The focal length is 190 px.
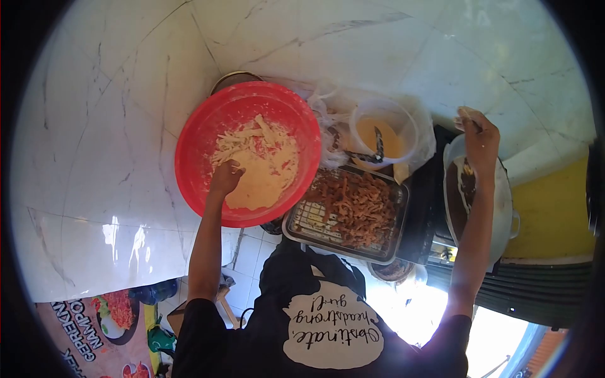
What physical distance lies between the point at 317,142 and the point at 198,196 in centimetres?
37.9

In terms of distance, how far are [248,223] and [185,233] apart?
0.384 m

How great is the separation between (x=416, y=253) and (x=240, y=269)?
1.137 m

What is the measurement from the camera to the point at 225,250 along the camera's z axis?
1097 millimetres

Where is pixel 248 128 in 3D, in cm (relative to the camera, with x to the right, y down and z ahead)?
(-21.4, -21.2, 67.1)

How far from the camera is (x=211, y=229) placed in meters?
0.382

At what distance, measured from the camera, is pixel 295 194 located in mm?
476

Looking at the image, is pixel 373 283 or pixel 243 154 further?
pixel 373 283

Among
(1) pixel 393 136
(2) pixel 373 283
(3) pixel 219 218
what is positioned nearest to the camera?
(3) pixel 219 218

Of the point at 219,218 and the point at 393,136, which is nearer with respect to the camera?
the point at 219,218

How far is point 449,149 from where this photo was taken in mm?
422

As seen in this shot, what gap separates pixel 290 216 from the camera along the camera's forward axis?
1.986 feet

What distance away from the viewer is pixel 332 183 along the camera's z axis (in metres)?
0.641

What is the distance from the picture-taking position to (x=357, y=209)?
558mm

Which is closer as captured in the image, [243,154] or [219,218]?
[219,218]

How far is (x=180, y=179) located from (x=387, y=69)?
2.216 ft

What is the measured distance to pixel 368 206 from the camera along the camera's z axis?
549 millimetres

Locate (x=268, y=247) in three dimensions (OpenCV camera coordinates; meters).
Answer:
(-0.262, 0.419, 1.262)

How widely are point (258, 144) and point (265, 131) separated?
0.050 meters

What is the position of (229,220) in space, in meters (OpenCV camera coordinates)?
(-0.193, 0.085, 0.455)

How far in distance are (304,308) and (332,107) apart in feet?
2.069

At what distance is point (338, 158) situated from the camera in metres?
0.600

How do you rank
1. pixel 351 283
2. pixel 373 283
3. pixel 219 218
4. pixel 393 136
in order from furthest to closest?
pixel 373 283 > pixel 393 136 > pixel 351 283 > pixel 219 218
